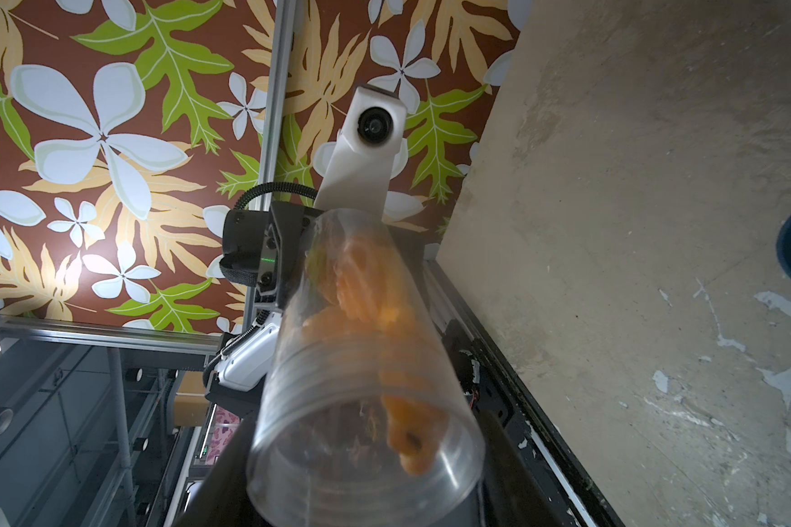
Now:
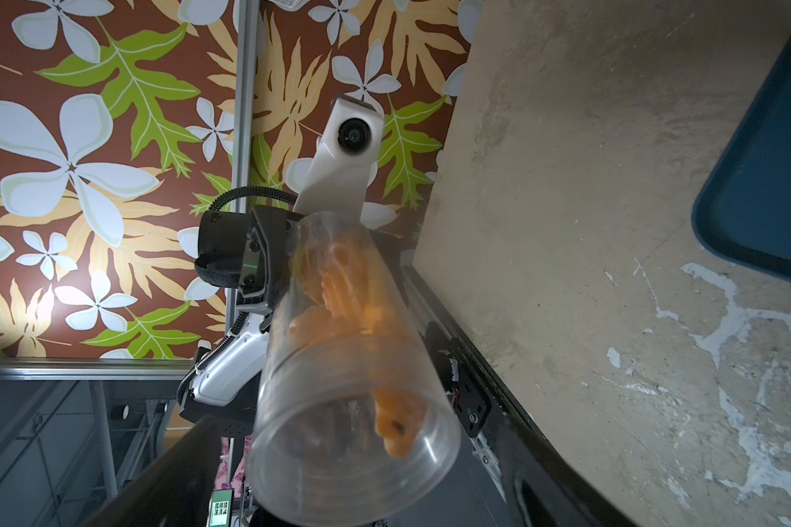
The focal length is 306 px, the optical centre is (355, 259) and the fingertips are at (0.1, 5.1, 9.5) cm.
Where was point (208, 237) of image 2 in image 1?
[232, 237]
